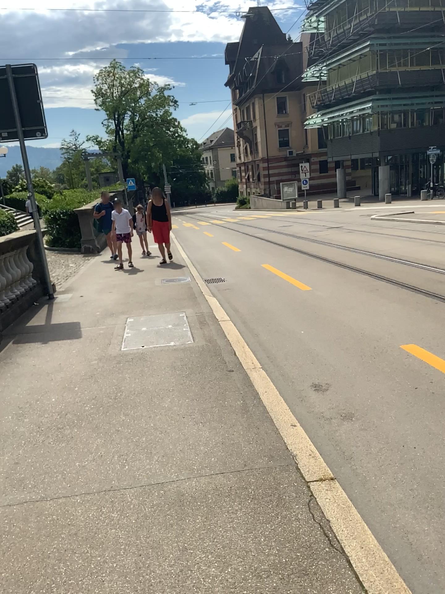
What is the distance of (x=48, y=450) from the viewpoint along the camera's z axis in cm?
299

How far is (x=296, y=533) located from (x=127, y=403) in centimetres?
181

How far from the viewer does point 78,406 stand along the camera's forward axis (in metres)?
3.62

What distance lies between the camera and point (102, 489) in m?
2.54

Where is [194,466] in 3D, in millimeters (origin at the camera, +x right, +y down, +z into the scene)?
(-146, 954, 2689)

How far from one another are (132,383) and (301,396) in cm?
136

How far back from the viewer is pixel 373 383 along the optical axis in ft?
12.7

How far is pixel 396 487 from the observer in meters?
2.49

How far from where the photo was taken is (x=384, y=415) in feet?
10.8

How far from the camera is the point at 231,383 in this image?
3834 millimetres

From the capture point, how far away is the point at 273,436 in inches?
116

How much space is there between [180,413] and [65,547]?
1.33m

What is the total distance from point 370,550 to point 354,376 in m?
2.10

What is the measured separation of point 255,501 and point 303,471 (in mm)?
347

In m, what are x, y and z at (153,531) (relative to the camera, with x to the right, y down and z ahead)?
(-0.30, 1.06, 2.19)

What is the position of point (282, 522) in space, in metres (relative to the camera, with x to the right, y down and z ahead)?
(0.27, 1.02, 2.19)

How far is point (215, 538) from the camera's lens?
211 cm
